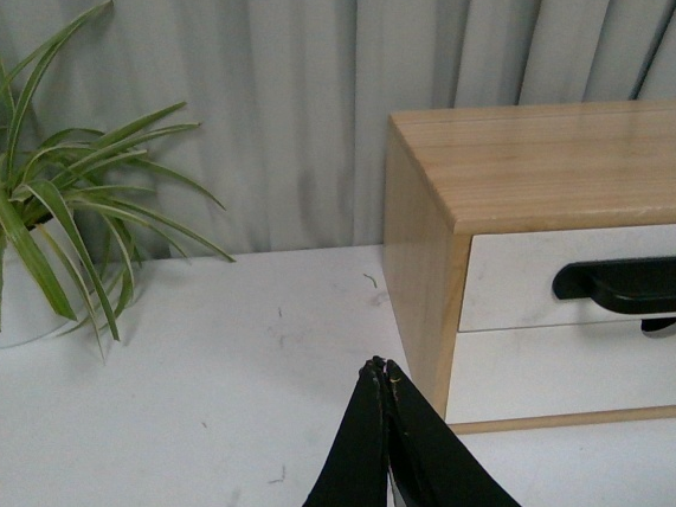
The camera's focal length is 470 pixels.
* **dist the striped-leaf plant @ (53, 193) to the white pot @ (27, 303):** 13.8cm.
* **dist the spot at pixel (675, 303) to the spot at pixel (19, 32):** 62.1cm.
* **dist the spot at pixel (339, 329) to the spot at pixel (482, 37):** 35.0cm.
* **dist the spot at pixel (49, 96) to the spot at pixel (532, 192):** 50.6cm.
* **range to the white pot @ (27, 303):** 47.0cm.
* **farther item, the spot at pixel (339, 329) vs the striped-leaf plant @ (53, 193):** The spot at pixel (339, 329).
* **the spot at pixel (49, 96) range from camera:** 51.1cm.
